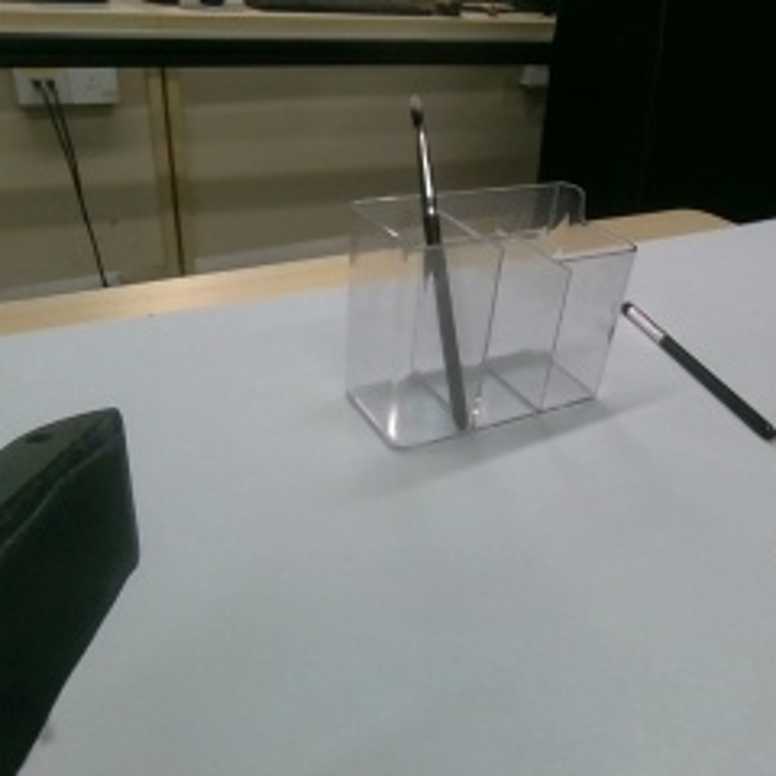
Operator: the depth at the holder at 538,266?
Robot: 30.5cm
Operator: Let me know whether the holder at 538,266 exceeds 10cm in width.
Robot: Yes
